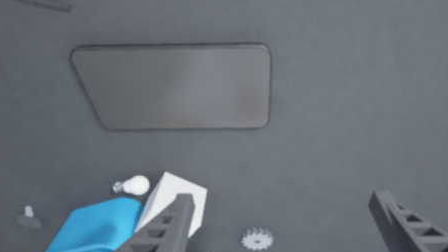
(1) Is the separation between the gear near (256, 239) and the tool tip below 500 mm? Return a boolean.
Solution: True
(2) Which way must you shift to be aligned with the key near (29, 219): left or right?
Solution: Left
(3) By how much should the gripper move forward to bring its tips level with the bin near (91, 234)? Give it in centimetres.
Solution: 8 cm
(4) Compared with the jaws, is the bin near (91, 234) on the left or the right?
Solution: Left
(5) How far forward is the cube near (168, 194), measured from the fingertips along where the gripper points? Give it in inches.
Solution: 4 in
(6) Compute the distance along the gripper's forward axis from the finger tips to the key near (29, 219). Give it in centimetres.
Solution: 12 cm
